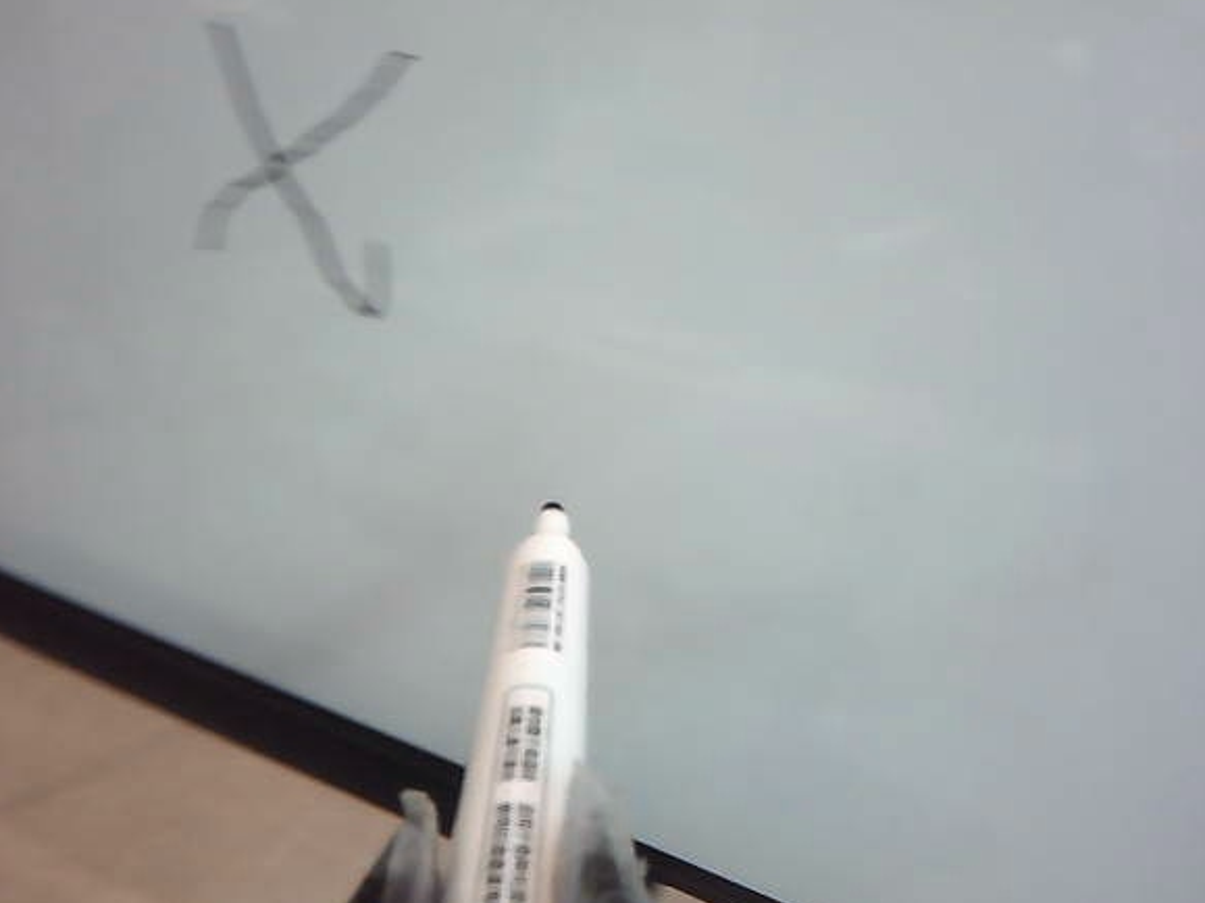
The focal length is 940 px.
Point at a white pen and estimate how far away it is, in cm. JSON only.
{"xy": [494, 804], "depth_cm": 9.9}
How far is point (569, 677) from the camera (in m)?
0.120
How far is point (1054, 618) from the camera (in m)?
0.301
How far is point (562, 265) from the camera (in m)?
0.326
